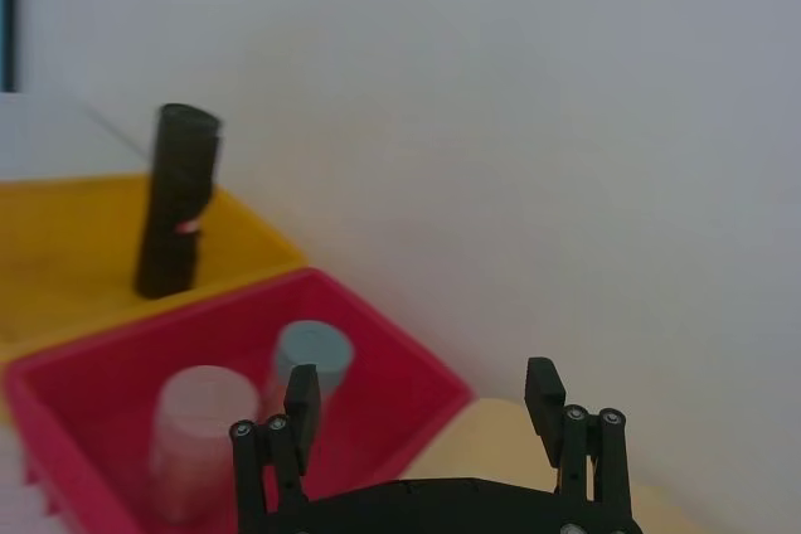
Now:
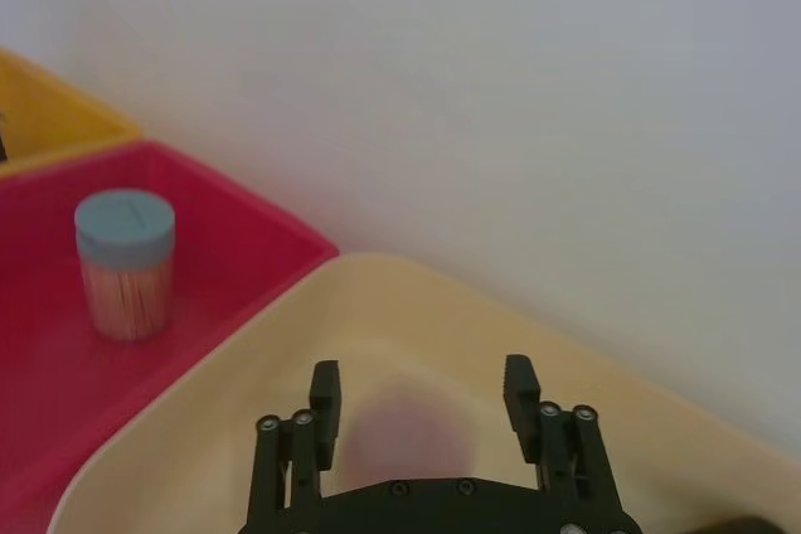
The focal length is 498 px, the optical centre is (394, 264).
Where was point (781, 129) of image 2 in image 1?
out of view
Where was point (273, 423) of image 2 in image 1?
on the gripper
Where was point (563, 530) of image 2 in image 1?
on the gripper
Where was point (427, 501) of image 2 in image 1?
on the gripper
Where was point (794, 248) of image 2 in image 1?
out of view
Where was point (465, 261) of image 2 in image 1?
hidden
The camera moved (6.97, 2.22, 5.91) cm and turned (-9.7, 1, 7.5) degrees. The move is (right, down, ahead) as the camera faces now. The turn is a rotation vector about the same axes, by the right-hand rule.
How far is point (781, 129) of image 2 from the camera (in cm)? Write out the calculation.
In image 1: out of view, so can't triangulate
Depth ≈ 23.4 cm
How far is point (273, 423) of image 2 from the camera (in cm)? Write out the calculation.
In image 1: it moves with the camera, so can't triangulate
Depth ≈ 14.6 cm
